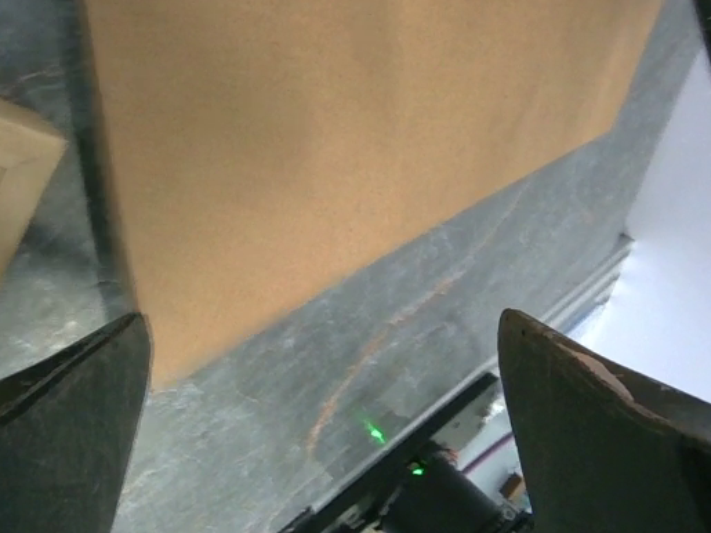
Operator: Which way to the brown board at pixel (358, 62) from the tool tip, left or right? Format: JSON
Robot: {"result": "right"}
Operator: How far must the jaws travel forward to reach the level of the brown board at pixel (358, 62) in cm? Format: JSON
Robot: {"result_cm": 7.4}
